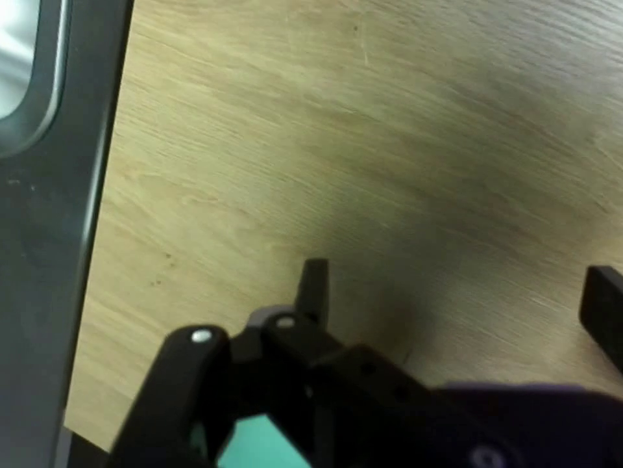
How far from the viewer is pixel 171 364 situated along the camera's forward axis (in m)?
0.102

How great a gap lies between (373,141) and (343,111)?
0.090ft

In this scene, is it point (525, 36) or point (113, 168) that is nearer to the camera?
point (525, 36)

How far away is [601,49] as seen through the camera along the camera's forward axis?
0.807 feet

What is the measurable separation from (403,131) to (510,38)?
8.0 cm

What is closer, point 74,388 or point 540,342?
point 540,342

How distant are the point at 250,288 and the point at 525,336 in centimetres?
20.6

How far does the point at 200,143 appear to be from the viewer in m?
0.357

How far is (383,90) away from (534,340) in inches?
7.53

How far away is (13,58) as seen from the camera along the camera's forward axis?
0.401m

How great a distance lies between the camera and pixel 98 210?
0.416m

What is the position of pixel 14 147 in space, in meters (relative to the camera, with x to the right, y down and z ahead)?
(-0.249, -0.073, 0.428)

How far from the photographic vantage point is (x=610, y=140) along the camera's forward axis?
25.6 centimetres

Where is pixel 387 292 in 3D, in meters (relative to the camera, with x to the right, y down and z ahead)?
(0.054, 0.041, 0.336)

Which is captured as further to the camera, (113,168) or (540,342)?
(113,168)

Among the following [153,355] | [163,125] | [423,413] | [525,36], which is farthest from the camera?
[153,355]

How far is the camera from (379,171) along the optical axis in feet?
1.025

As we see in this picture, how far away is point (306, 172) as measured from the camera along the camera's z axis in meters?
0.332

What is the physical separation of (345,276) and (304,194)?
66 mm

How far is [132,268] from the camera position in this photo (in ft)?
1.374

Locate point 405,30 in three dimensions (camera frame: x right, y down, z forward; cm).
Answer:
(5.6, -12.2, 28.1)

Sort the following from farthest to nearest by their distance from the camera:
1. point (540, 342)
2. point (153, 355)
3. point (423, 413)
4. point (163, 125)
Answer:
point (153, 355), point (163, 125), point (540, 342), point (423, 413)

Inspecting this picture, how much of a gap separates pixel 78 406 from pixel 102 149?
27.1cm
